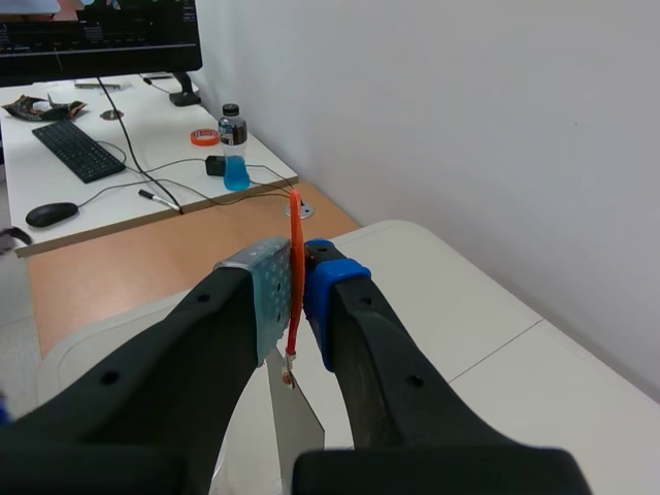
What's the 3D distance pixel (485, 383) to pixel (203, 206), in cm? 81 centimeters
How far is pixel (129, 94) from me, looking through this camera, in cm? 152 centimeters
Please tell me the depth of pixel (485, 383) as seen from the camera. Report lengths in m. 0.45 meters
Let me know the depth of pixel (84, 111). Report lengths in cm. 137 centimeters
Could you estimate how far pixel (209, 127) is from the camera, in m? 1.36 meters
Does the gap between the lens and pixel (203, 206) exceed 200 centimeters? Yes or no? No
